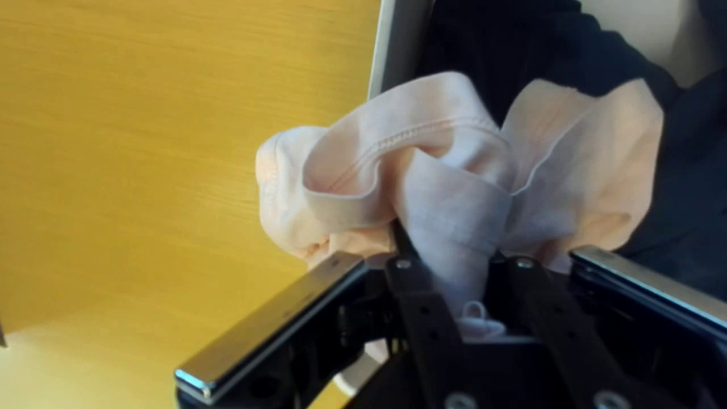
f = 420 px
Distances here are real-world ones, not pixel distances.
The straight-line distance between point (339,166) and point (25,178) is 0.53 m.
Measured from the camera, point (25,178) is 0.50 m away.
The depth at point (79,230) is 0.52 m.
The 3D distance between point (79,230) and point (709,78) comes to 0.65 m.
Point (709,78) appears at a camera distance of 0.29 m.
